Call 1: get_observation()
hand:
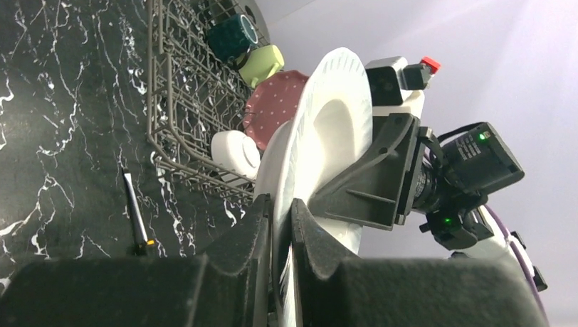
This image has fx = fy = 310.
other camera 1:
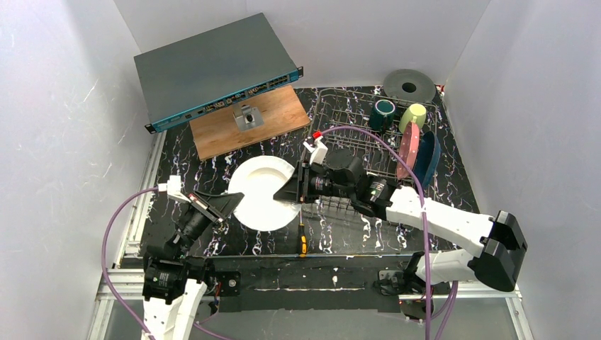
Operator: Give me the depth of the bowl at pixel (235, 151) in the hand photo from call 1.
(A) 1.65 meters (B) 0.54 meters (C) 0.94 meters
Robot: B
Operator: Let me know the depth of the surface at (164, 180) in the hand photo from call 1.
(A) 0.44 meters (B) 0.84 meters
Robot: A
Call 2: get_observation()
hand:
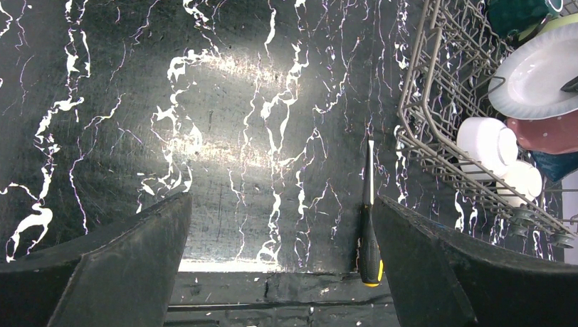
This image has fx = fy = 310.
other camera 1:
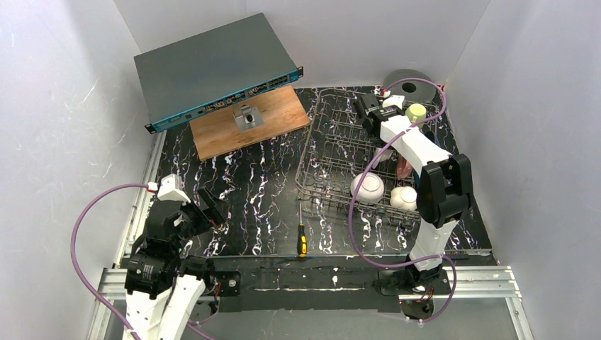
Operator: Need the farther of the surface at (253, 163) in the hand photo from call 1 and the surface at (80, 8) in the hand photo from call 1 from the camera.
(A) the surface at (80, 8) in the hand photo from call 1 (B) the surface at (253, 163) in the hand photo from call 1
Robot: B
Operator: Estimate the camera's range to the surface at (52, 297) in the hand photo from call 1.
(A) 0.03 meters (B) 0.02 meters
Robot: A
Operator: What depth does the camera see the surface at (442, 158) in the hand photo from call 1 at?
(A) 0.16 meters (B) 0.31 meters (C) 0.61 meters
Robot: B
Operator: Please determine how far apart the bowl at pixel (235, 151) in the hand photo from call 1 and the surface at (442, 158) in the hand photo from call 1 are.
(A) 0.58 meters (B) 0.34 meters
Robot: B
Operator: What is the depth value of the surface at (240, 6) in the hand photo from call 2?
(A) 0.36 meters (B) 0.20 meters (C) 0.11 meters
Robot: A
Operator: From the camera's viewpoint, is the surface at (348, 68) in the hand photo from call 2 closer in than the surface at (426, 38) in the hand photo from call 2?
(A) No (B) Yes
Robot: B
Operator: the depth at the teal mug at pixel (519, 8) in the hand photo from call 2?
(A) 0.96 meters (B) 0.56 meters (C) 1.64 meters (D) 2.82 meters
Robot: B
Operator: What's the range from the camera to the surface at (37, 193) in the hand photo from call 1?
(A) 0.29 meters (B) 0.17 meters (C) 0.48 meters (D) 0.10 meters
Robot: A
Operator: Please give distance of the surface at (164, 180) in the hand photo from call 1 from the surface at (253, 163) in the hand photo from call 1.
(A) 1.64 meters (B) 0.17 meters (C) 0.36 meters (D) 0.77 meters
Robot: B
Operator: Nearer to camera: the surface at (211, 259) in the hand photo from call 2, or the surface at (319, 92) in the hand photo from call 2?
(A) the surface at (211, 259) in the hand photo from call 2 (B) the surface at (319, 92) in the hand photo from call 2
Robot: A
